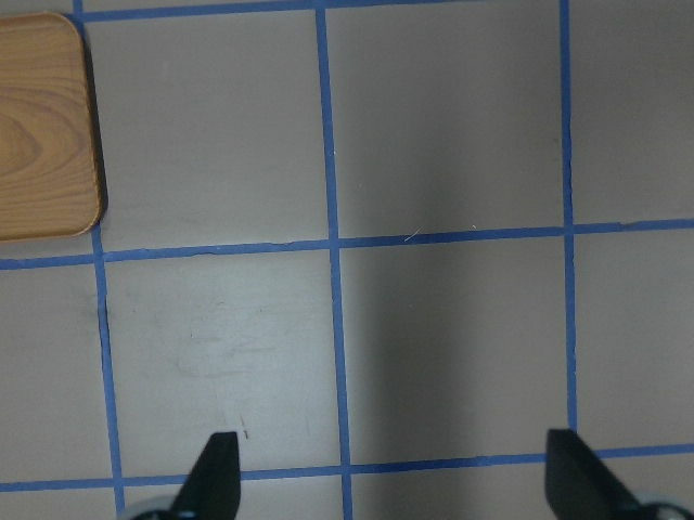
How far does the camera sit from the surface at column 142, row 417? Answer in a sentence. The surface at column 142, row 417 sits 20.6 in from the camera.
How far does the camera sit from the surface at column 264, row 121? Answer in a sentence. The surface at column 264, row 121 sits 19.8 in from the camera.
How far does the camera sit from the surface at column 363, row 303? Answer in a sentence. The surface at column 363, row 303 sits 20.3 in from the camera.
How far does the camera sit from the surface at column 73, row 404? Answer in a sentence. The surface at column 73, row 404 sits 20.5 in from the camera.
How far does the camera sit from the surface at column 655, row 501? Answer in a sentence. The surface at column 655, row 501 sits 21.0 in from the camera.
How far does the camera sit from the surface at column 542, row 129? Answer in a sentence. The surface at column 542, row 129 sits 19.9 in from the camera.
